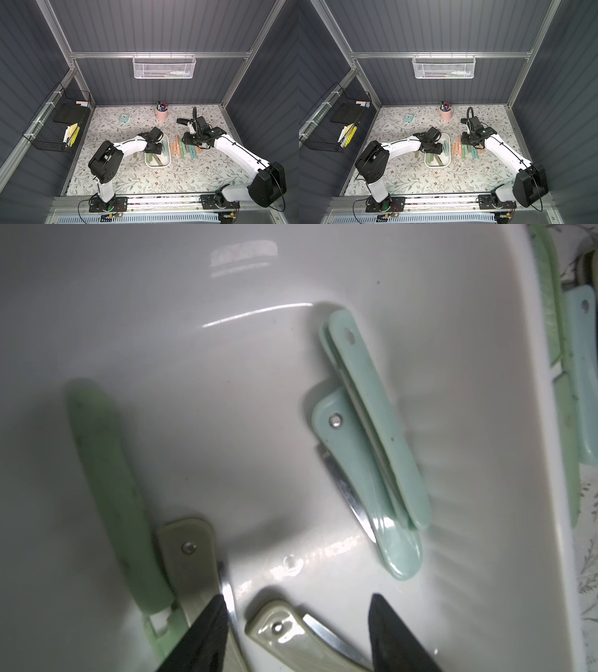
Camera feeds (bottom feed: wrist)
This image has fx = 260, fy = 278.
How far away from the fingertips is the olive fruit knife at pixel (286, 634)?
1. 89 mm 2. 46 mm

2

